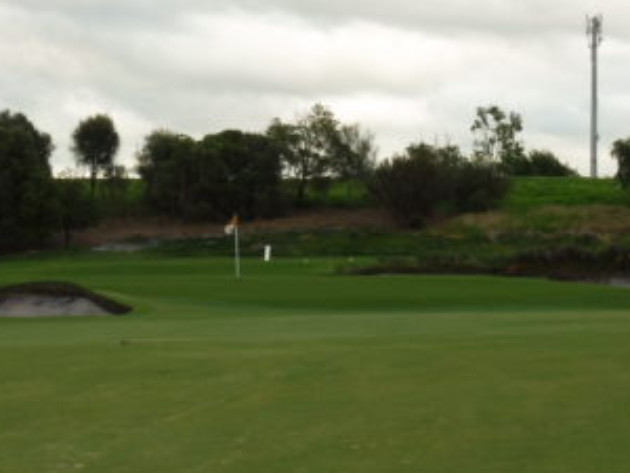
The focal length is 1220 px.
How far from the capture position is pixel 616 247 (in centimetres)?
5079

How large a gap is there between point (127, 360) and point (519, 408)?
665 centimetres

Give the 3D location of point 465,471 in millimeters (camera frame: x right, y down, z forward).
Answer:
(999, 1568, 8203)

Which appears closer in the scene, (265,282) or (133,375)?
(133,375)

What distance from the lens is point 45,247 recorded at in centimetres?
7209

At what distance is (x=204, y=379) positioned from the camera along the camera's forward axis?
13.6m

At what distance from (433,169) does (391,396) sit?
63057 mm

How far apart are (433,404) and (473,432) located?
5.03 ft

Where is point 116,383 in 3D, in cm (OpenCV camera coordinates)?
(-219, 162, 1337)

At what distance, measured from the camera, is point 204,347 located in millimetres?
18085

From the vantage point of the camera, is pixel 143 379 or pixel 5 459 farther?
pixel 143 379

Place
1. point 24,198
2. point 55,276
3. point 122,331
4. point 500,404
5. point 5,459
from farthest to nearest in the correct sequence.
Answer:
point 24,198 → point 55,276 → point 122,331 → point 500,404 → point 5,459

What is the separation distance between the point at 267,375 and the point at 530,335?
6610mm

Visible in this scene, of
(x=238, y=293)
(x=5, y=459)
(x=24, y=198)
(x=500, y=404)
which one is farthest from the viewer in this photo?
(x=24, y=198)

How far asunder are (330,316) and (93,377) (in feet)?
49.2

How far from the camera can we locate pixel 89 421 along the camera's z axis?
10716mm

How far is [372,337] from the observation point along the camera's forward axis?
1977 centimetres

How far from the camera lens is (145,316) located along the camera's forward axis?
29.4 metres

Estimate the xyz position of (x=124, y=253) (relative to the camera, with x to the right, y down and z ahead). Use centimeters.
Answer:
(-1075, 95, 6859)

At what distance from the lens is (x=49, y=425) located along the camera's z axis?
10.6 meters

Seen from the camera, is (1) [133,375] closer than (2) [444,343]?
Yes

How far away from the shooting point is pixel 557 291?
3775 centimetres

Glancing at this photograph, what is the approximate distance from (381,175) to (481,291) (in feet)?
124
